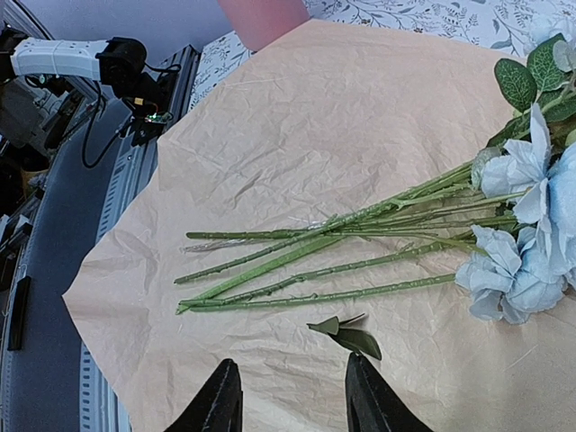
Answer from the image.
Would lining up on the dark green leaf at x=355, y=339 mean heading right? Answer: Yep.
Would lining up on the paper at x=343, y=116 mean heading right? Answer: Yep.
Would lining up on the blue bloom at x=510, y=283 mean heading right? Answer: Yep.
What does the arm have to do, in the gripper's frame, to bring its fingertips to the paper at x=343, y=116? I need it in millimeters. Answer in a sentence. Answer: The gripper should go 54 millimeters to the right, 51 millimeters up and 248 millimeters forward.
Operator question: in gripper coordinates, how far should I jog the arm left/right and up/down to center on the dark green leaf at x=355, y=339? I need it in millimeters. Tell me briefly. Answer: Move 44 millimeters to the right and 76 millimeters down.
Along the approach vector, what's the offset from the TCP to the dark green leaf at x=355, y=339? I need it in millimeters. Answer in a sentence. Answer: Along the gripper's pointing direction, the dark green leaf at x=355, y=339 lies ahead of the fingertips by 80 millimeters.
